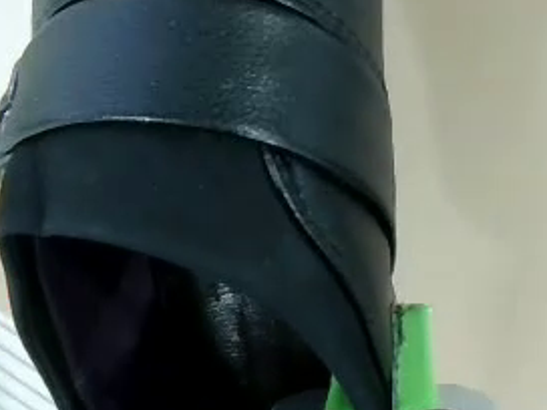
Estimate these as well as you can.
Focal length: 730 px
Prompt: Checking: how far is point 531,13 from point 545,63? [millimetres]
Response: approx 29 mm

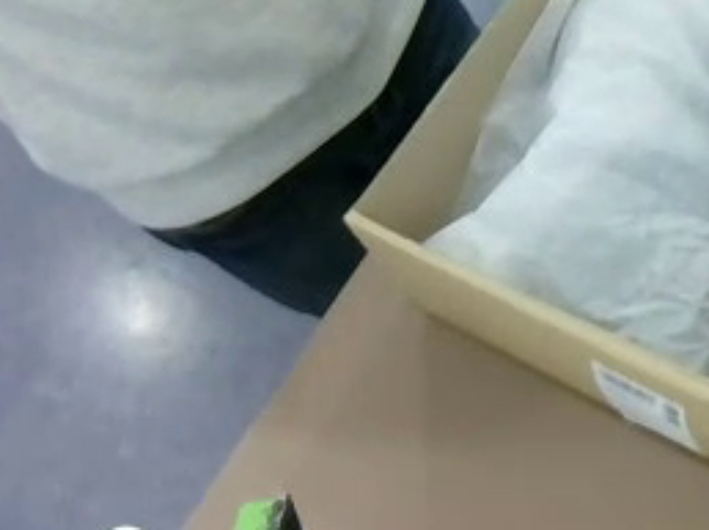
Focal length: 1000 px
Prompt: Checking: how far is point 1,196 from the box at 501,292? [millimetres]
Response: approx 2040 mm

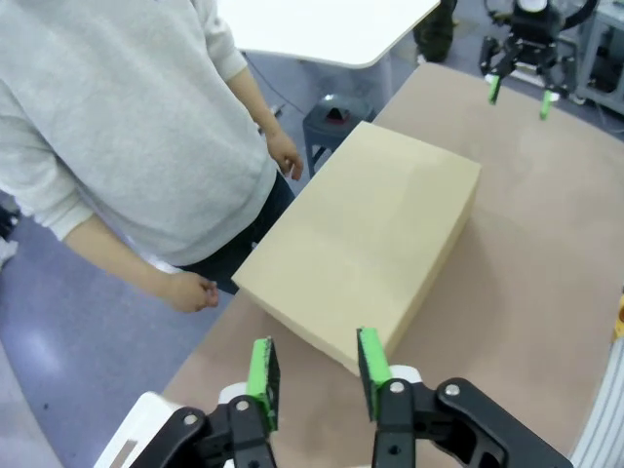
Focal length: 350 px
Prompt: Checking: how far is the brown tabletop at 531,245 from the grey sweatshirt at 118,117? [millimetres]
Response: approx 686 mm

